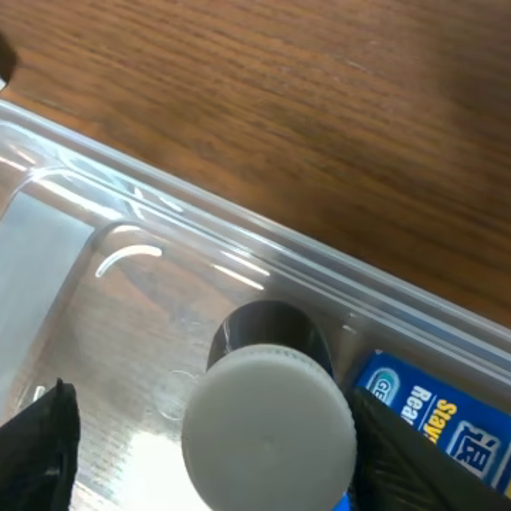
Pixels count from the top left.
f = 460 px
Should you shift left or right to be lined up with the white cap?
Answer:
right
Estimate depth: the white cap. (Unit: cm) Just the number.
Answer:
7.6
